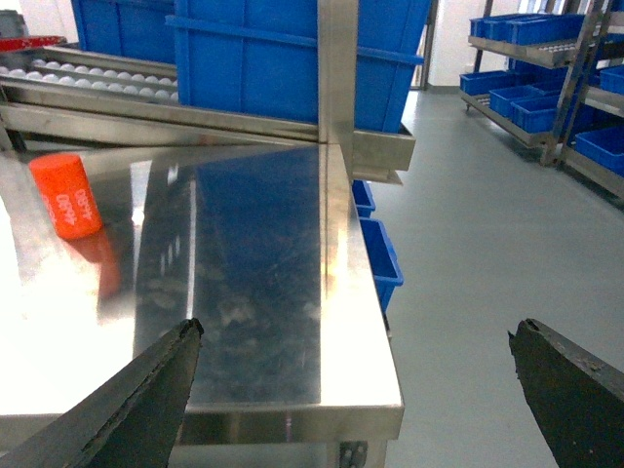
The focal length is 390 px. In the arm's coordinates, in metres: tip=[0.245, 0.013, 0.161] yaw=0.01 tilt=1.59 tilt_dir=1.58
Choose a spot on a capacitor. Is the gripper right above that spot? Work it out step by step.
Capacitor: at (67, 195)
Where the gripper would land: below the image
Error right in the image ≈ -0.277 m
Error up in the image ≈ 0.304 m
Image right, in the arm's axes = (cos(yaw), sin(yaw)) = (cos(0.01), sin(0.01)) = (1.000, 0.010)
Image up, in the arm's axes = (-sin(yaw), cos(yaw)) = (-0.010, 1.000)
Move = error right * image right + error up * image up = -0.277 * (1.000, 0.010) + 0.304 * (-0.010, 1.000) = (-0.280, 0.301) m
Goal = tip + move = (0.245, 0.013) + (-0.280, 0.301) = (-0.035, 0.314) m
Distance to move = sqrt((-0.280)^2 + 0.301^2) = 0.411 m
Lined up (within 0.02 m)? 0.411 >= 0.02, so no
